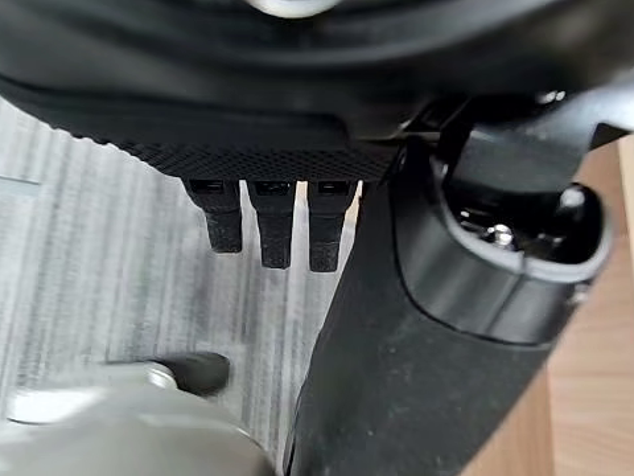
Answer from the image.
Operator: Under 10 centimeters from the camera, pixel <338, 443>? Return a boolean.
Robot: True
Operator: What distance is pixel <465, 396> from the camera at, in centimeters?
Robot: 6.0
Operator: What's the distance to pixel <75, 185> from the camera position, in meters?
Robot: 0.583
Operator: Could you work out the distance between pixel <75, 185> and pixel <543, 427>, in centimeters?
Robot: 82.2
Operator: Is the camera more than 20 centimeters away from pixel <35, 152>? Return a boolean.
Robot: True
